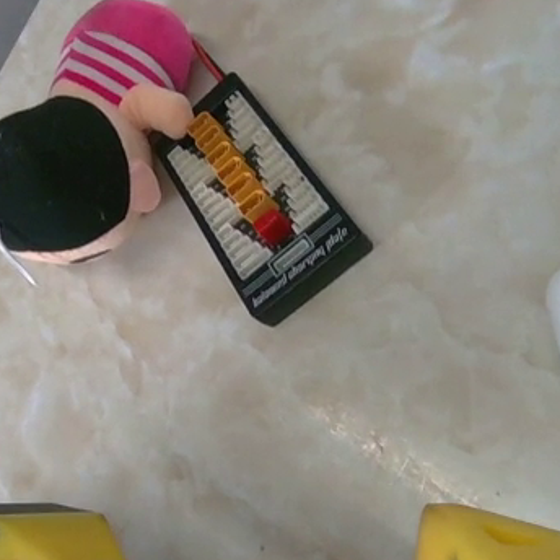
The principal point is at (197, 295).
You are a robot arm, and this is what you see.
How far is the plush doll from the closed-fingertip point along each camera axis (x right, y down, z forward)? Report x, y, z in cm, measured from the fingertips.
(-7.4, -9.7, 24.3)

